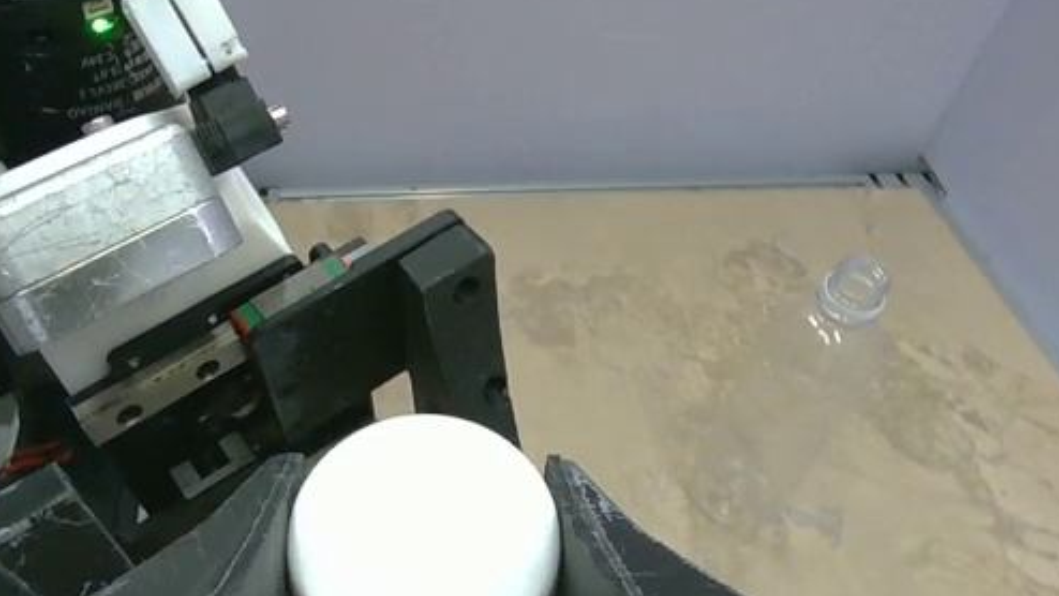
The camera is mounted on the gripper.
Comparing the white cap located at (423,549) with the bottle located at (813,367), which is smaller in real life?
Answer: the white cap
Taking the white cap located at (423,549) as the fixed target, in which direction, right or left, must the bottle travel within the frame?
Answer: left
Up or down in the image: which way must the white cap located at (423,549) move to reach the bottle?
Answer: up
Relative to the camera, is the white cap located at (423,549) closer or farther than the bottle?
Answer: closer
